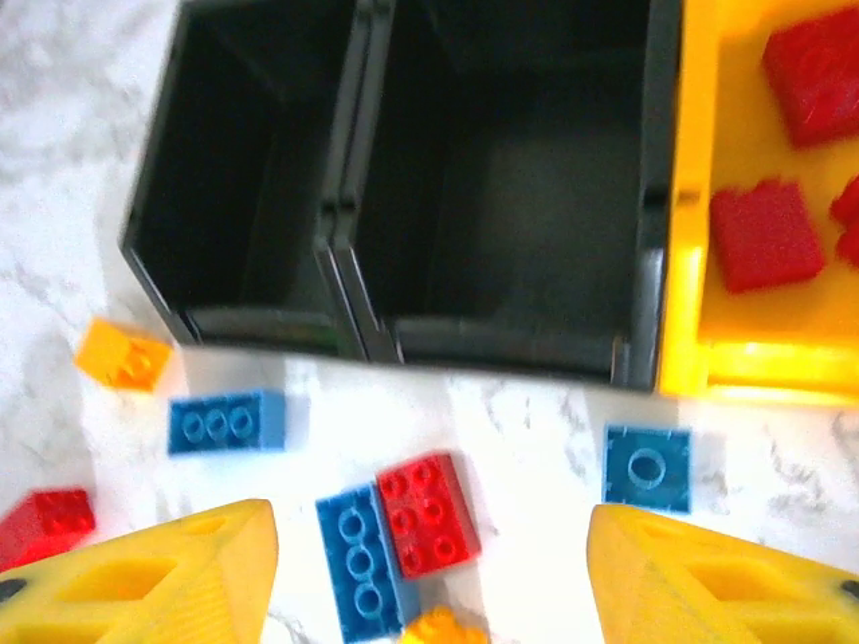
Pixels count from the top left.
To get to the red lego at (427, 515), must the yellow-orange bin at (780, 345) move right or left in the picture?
left

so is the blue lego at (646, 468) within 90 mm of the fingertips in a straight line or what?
no

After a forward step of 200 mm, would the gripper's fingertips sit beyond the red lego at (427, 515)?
yes

